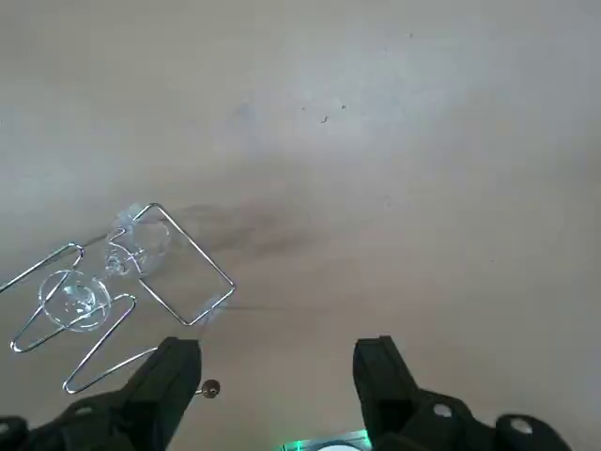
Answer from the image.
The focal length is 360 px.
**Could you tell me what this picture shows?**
A bent silver wire object with clear, rounded transparent pieces lies on a plain pale surface, with two black gripper fingers at the bottom and a bit of something lit green between them.

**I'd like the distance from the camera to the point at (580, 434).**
730 millimetres

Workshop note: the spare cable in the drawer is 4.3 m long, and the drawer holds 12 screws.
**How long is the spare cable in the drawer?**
The spare cable in the drawer is 4.3 m long.

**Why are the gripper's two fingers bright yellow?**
The gripper's fingers are actually black, not yellow.

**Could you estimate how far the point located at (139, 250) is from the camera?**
606 millimetres

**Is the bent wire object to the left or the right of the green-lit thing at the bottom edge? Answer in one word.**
Left

